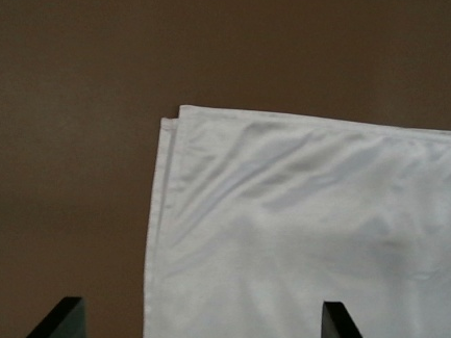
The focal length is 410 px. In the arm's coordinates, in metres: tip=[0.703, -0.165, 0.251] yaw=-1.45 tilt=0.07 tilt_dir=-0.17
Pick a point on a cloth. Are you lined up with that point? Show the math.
Cloth: at (361, 258)
Where the gripper would land: (215, 224)
Gap right in the picture ≈ 0.152 m
Gap up in the picture ≈ -0.040 m
Picture right, in the arm's axes = (cos(yaw), sin(yaw)) = (cos(-1.45), sin(-1.45)) = (0.121, -0.993)
Picture up, in the arm's axes = (-sin(yaw), cos(yaw)) = (0.993, 0.121)
Move = gap right × picture right + gap up × picture up = 0.152 × (0.121, -0.993) + (-0.040) × (0.993, 0.121) = (-0.021, -0.156) m
Target = tip + move = (0.703, -0.165) + (-0.021, -0.156) = (0.682, -0.321) m
Length of the move = √((-0.021)² + (-0.156)²) = 0.157 m
Lined up (within 0.02 m)? 0.157 ≥ 0.02, so no
